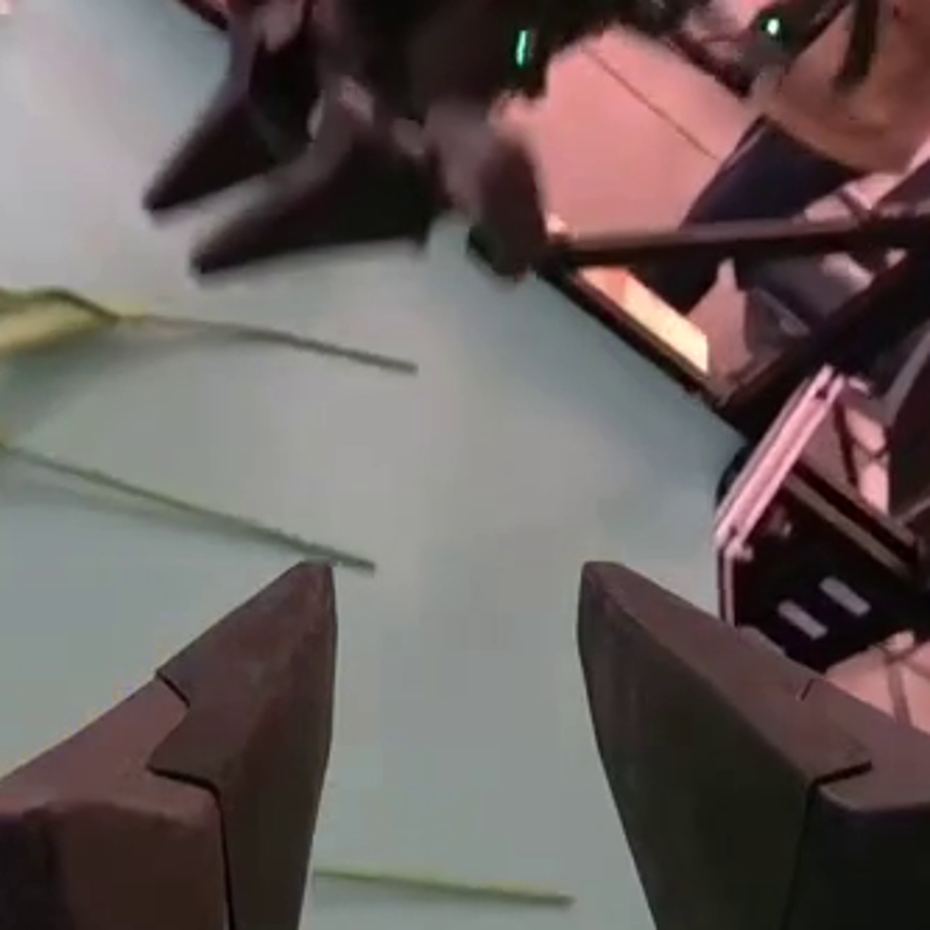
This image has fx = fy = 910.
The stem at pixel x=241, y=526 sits 30.7 cm from the gripper's fingertips.
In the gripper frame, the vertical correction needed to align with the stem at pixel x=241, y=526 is 11.5 cm down.
